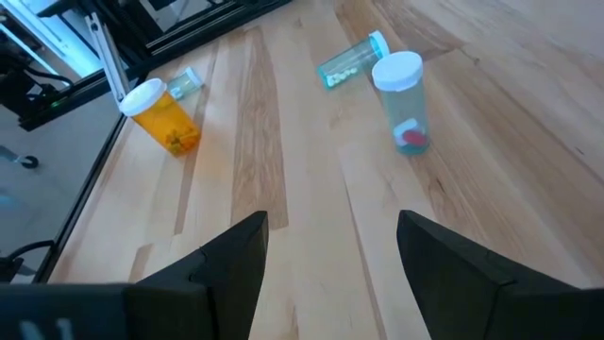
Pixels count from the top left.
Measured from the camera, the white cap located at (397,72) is 0.16 m away.
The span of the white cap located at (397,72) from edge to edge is 0.03 m.
